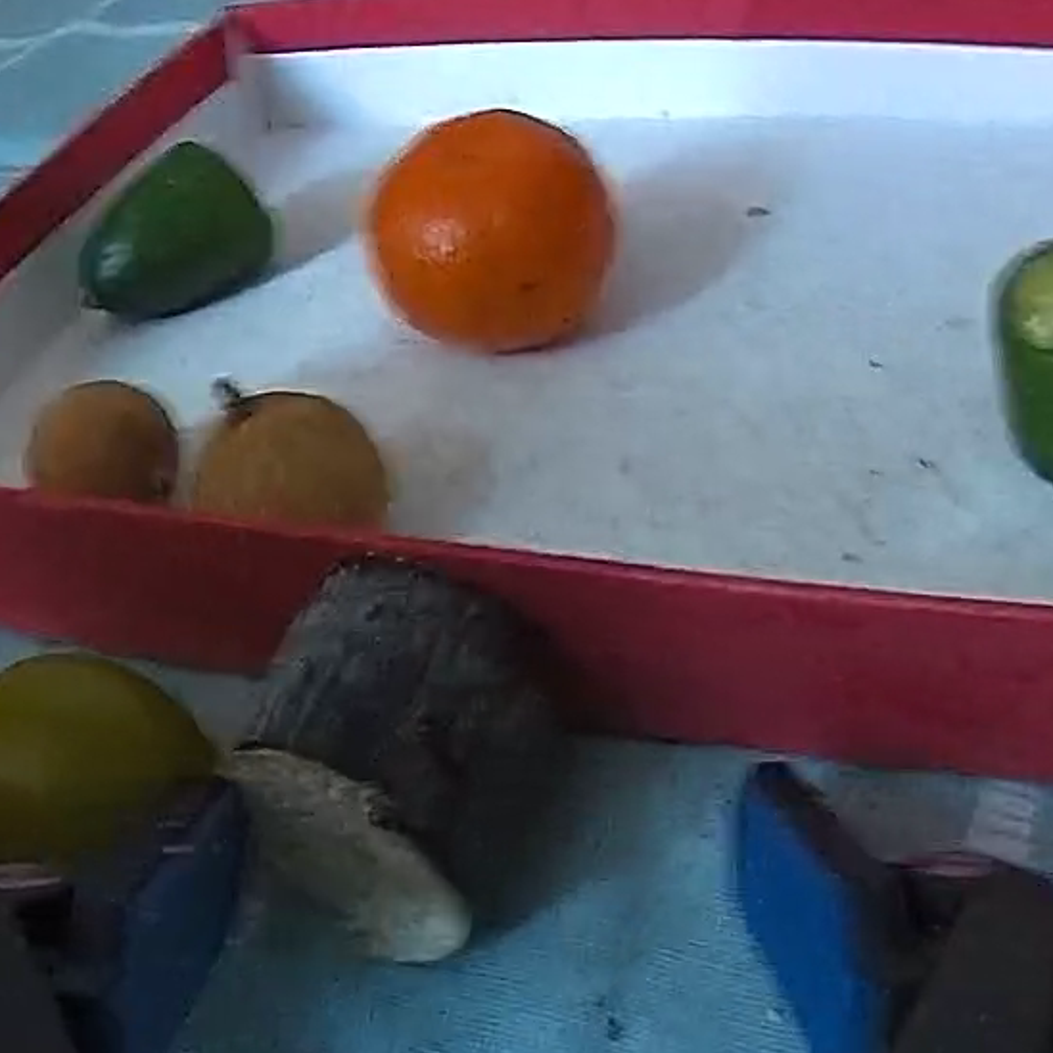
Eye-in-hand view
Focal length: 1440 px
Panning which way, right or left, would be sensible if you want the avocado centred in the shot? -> Left
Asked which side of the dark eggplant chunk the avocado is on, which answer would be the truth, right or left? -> Left
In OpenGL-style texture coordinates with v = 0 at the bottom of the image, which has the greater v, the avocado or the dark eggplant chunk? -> The avocado
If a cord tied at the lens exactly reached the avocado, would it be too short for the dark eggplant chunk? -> No
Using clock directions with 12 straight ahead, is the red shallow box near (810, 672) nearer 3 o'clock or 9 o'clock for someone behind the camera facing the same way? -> 3 o'clock
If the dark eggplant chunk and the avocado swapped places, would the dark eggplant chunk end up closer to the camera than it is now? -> No
